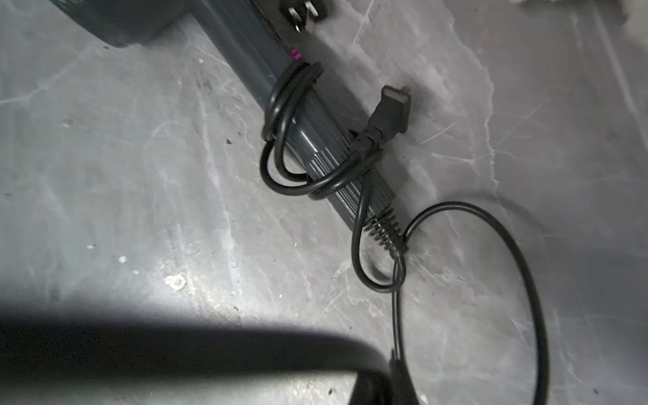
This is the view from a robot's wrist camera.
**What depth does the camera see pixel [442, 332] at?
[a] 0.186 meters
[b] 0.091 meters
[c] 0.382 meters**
a

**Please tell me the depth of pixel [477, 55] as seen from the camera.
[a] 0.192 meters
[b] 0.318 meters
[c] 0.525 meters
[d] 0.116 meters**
a

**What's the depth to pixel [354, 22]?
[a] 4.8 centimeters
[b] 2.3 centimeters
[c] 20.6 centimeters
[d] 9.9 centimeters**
c

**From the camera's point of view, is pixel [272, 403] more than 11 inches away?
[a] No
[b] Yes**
a

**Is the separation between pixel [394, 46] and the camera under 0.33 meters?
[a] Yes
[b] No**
a

